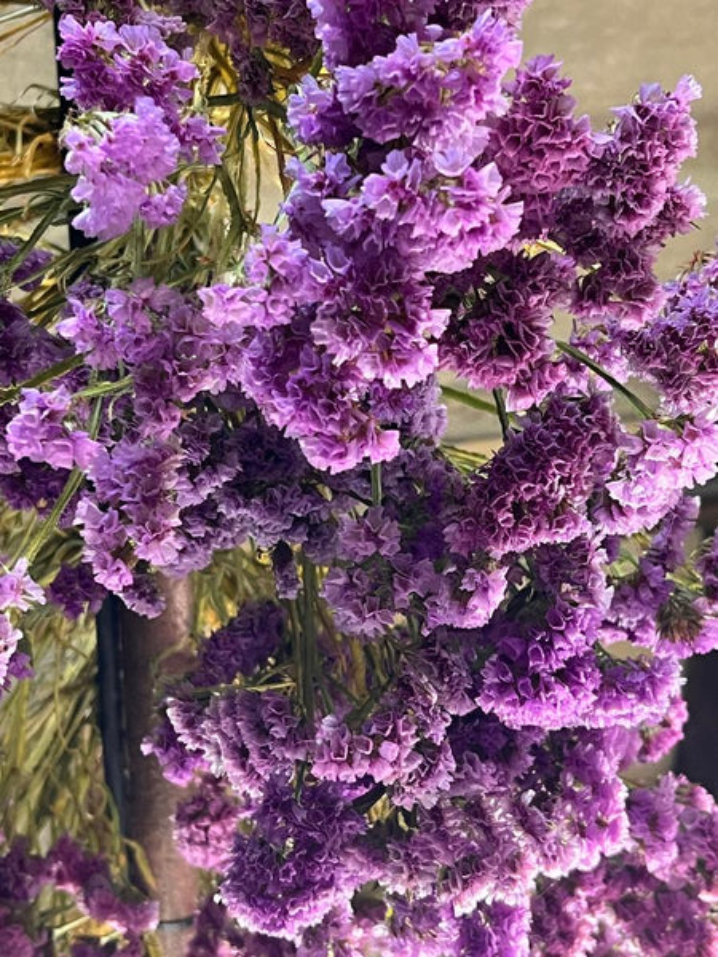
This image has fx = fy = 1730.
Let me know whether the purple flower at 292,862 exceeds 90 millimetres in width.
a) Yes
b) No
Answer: b) No
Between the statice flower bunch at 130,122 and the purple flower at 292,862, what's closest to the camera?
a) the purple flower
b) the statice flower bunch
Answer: b) the statice flower bunch
